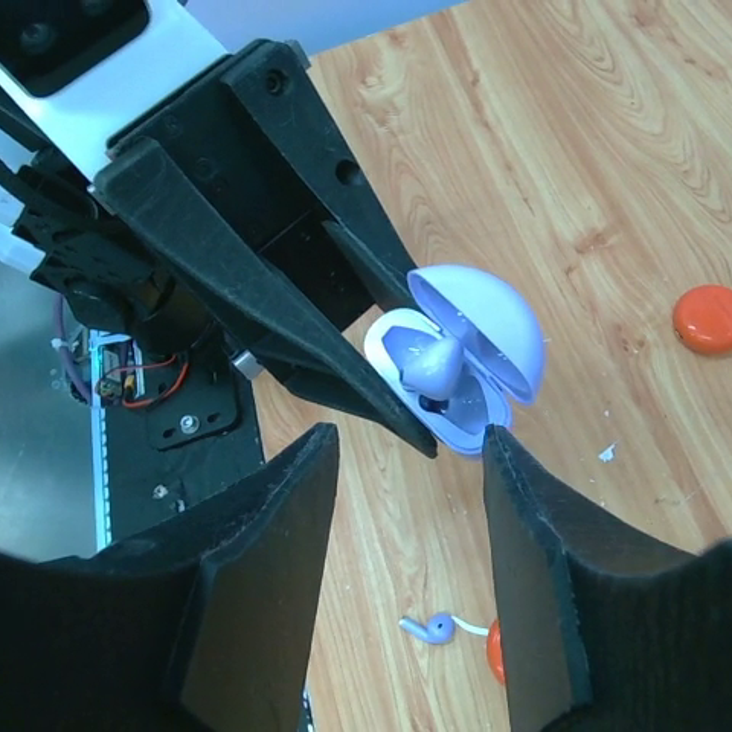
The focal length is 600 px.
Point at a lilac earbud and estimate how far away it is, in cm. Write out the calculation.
Position in the image: (436, 632)
Opposite edges: (403, 629), (455, 629)
Apparent size = 455 − 403 = 52 px
Actual size ≈ 3.2 cm
Depth = focal length × actual size ÷ apparent size = 600 × 3.2 ÷ 52 = 36.9 cm
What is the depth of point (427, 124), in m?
0.538
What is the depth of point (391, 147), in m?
0.533
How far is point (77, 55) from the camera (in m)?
0.165
